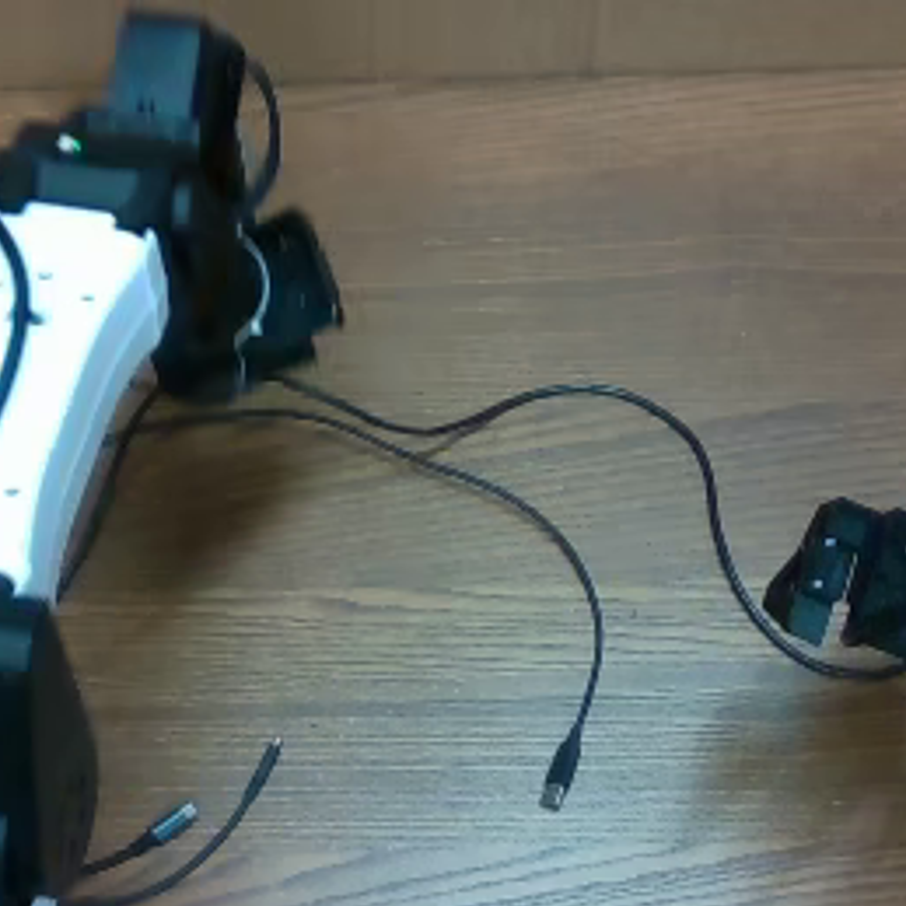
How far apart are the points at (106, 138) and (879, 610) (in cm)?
38.9
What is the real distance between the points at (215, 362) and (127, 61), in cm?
16.2
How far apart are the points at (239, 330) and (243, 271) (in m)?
0.03
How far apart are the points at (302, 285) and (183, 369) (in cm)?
7.5
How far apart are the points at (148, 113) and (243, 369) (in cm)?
15.2
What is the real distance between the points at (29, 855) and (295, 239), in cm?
37.7
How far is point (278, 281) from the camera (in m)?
0.79
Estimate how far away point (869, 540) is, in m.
0.73
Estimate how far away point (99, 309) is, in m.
0.58
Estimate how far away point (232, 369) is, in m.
0.80
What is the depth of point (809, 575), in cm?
73.8
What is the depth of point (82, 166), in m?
0.62
